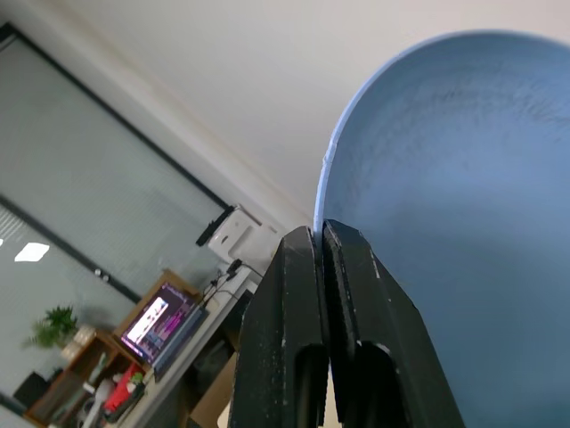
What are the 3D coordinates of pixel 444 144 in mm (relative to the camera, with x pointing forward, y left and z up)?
(137, -65, 27)

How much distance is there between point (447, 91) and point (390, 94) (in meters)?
0.032

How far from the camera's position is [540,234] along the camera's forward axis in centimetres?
13.6

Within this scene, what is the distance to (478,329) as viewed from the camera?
0.390ft

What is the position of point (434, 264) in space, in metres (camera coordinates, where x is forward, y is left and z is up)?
(0.124, -0.054, -0.018)

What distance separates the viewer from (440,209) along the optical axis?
130 mm

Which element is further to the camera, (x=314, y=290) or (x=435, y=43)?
(x=435, y=43)

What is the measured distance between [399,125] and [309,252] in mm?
76

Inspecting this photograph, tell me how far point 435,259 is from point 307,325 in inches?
3.16

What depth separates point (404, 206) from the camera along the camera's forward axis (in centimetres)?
12.7

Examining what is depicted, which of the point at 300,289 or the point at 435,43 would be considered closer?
the point at 300,289

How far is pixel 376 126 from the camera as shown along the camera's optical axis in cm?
12.2

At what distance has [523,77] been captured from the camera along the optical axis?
0.142m

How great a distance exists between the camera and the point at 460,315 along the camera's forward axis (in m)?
0.120

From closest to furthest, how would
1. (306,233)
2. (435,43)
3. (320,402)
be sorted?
(320,402) < (306,233) < (435,43)

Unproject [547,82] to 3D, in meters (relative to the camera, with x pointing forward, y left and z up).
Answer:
(0.142, -0.110, 0.054)

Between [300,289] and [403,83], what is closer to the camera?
[300,289]

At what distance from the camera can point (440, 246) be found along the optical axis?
0.126m

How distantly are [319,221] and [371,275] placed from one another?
0.025 metres

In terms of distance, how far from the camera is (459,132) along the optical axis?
0.460 feet

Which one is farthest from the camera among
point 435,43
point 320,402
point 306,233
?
point 435,43

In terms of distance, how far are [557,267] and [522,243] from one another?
0.046 ft

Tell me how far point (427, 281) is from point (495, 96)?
84mm
